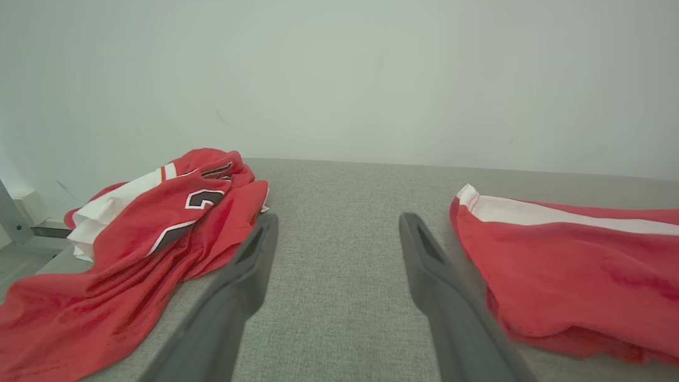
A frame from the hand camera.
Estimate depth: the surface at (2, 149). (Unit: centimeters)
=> I'd say 73.8 cm.
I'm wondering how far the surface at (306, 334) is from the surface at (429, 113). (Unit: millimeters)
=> Close to 511 mm.
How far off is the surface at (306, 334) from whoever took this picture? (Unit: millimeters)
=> 203 mm.
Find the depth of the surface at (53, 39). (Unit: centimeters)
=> That's 60.9 cm.
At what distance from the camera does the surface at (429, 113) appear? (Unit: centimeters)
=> Maybe 60.2 cm.
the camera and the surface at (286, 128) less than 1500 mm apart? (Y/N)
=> Y
